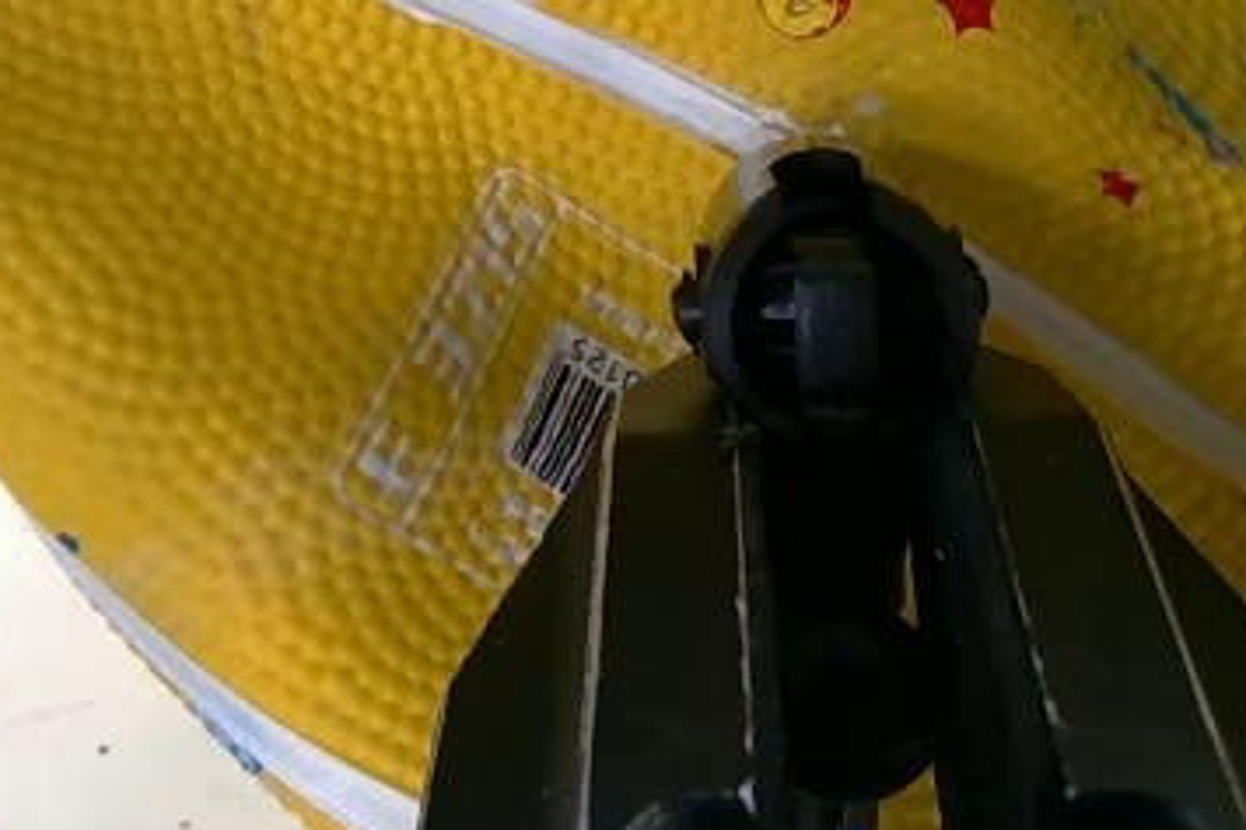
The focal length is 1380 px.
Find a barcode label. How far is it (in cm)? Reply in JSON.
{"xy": [579, 386], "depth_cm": 11.0}
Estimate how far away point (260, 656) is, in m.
0.101
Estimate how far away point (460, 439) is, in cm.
10.8
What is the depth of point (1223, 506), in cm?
9.9
